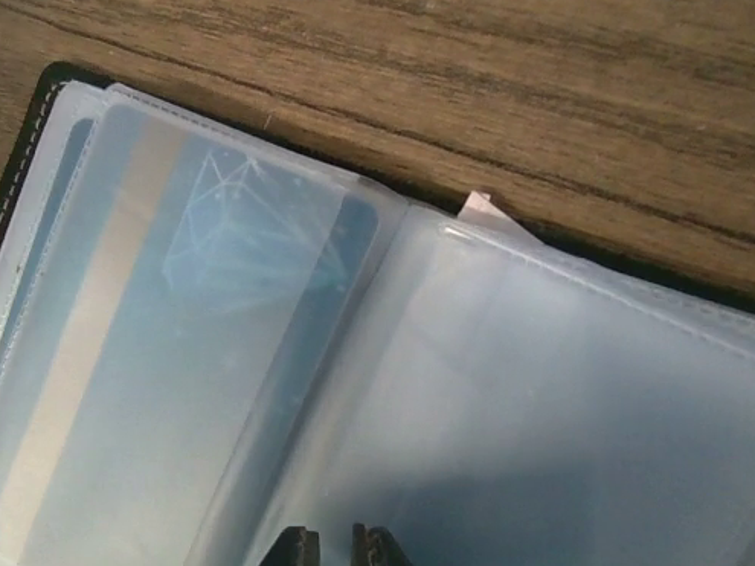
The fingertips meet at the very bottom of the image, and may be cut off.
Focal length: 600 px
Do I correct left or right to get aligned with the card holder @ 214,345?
Left
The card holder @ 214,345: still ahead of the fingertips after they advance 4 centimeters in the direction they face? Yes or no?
No
